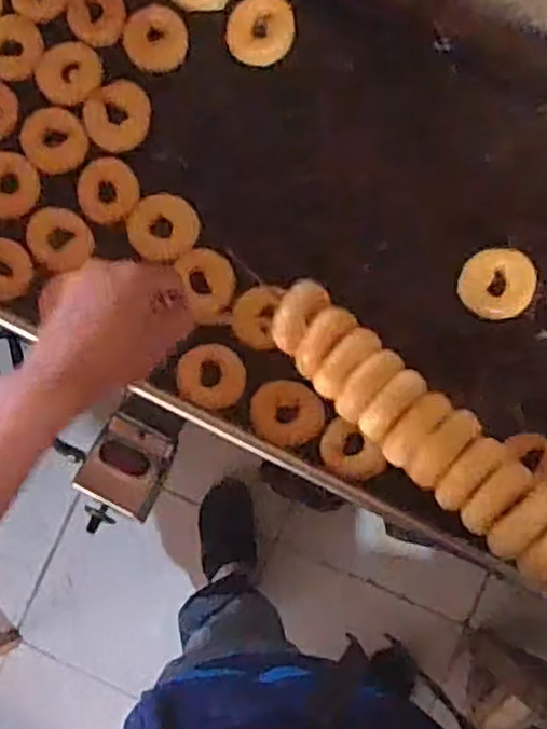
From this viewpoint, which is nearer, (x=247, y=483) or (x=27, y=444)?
(x=27, y=444)

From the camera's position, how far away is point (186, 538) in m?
1.566

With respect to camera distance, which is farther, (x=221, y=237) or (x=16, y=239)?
(x=221, y=237)

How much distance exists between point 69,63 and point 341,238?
0.359 metres

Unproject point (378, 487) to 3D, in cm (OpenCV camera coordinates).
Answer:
(10.8, 12.9, 81.3)

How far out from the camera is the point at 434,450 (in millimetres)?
656

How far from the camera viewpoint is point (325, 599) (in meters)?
1.646

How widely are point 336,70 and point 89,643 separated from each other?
120.8 cm

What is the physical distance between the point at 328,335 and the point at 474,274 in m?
0.204

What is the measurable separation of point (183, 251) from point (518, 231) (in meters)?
0.370

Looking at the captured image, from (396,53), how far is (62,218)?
401 millimetres

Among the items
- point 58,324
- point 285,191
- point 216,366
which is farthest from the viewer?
point 285,191

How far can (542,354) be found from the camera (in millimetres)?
894

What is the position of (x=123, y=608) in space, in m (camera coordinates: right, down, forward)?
(-0.310, 0.506, 1.566)

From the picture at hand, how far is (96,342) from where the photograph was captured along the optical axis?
1.705ft

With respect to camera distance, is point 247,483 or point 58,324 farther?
point 247,483

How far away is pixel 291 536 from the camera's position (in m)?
1.654

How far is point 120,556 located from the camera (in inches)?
61.60

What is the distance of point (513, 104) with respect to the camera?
2.832ft

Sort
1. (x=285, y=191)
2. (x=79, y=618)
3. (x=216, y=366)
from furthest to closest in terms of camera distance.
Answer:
1. (x=79, y=618)
2. (x=285, y=191)
3. (x=216, y=366)

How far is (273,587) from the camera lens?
1.658 metres

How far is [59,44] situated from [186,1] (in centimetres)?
14.5

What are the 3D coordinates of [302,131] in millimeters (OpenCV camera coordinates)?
(31, -261, 905)
